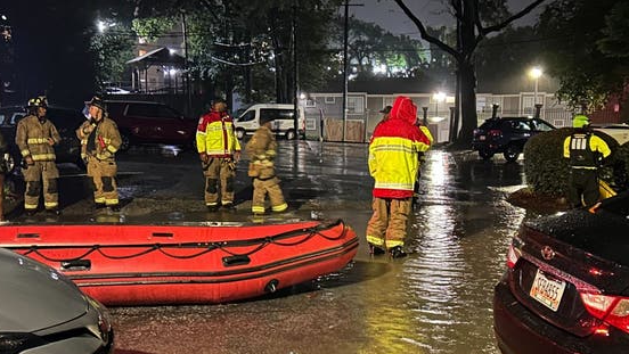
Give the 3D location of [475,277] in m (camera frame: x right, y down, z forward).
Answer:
(1.67, 1.04, 8.17)

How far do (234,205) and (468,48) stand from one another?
2621 centimetres

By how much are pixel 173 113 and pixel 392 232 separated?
19411mm

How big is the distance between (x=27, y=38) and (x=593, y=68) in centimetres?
3202

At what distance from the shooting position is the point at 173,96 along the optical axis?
52.0 m

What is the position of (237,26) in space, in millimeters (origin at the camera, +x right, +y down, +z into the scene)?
(-4739, -9310, 50702)

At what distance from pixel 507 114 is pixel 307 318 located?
35.7m

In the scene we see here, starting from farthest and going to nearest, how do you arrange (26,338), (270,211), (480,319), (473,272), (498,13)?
1. (498,13)
2. (270,211)
3. (473,272)
4. (480,319)
5. (26,338)

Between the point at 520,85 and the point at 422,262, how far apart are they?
68.0m

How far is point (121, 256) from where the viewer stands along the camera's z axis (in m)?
6.56

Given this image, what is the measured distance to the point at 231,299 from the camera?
22.6ft

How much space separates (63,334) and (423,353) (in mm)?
2875

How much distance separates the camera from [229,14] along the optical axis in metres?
50.4

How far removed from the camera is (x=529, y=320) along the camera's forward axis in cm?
413

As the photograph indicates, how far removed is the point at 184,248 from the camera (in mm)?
6703

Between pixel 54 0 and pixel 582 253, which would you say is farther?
pixel 54 0

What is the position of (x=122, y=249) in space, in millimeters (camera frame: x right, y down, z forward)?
(-1563, 599, 6601)

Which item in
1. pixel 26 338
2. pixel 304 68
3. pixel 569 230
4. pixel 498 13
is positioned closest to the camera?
pixel 26 338

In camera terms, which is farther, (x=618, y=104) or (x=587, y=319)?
(x=618, y=104)

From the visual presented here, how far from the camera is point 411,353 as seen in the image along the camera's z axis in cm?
564

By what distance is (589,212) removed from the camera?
184 inches

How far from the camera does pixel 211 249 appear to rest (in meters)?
6.75

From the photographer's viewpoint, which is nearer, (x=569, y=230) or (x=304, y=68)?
(x=569, y=230)
